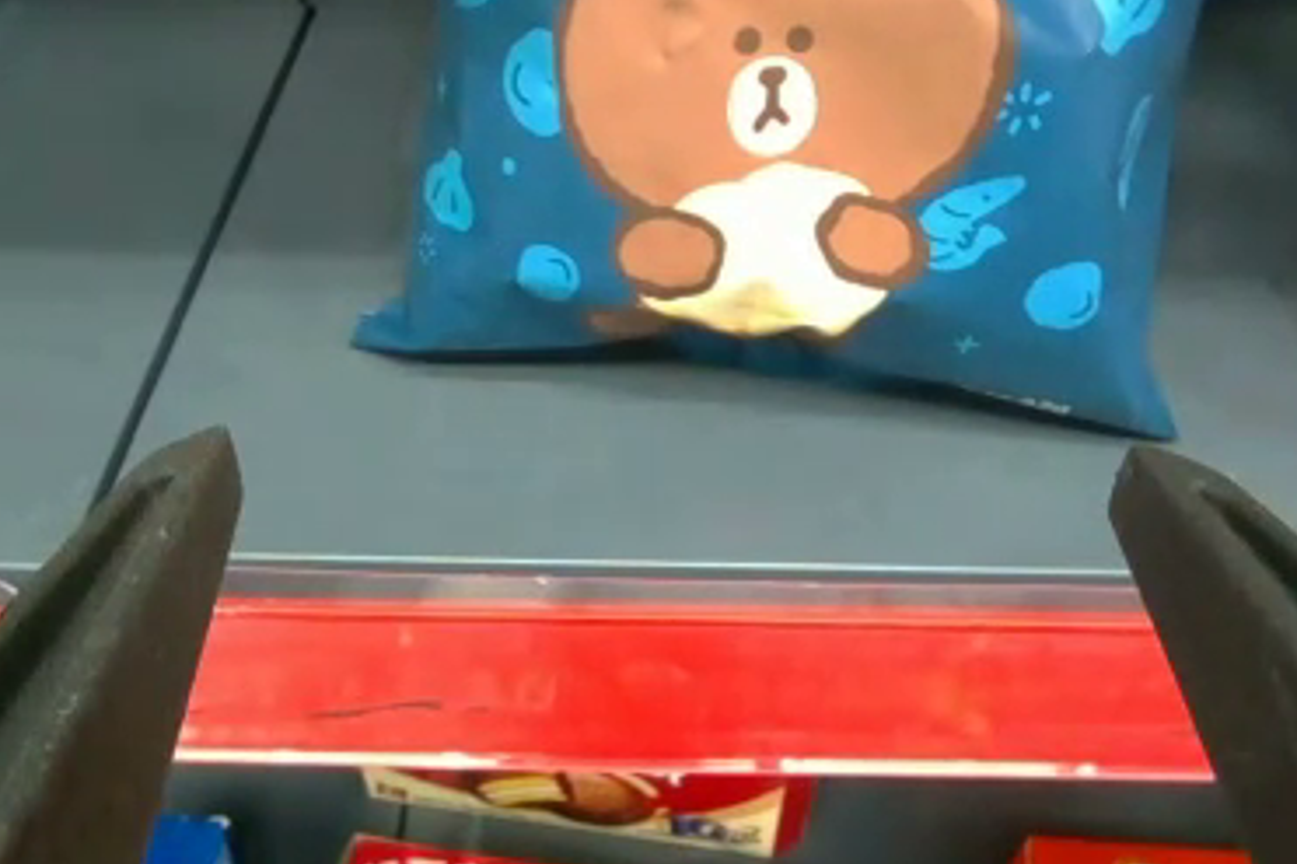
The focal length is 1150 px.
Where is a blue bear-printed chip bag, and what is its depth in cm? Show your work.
Location: (784, 124)
Endpoints: (437, 77), (1164, 154)
Span in the image = sqrt((1164 - 437)**2 + (154 - 77)**2) = 731 px
Actual span ~ 15.9 cm
Depth = focal length * actual span / span in the image = 1150 * 15.9 / 731 = 25.0 cm
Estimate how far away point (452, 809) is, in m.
0.68
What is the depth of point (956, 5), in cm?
22.1
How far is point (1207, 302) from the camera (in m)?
0.35
